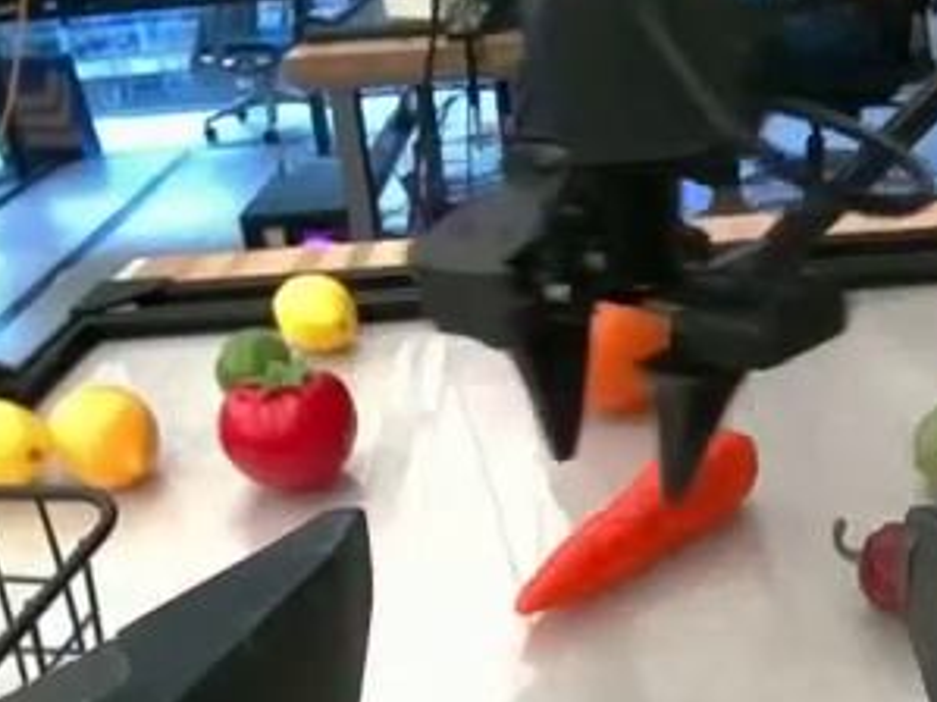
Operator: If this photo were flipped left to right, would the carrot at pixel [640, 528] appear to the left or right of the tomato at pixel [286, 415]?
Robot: left
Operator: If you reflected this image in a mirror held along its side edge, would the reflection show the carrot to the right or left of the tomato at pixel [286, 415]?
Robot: left
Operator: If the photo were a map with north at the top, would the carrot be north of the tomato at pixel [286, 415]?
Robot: no
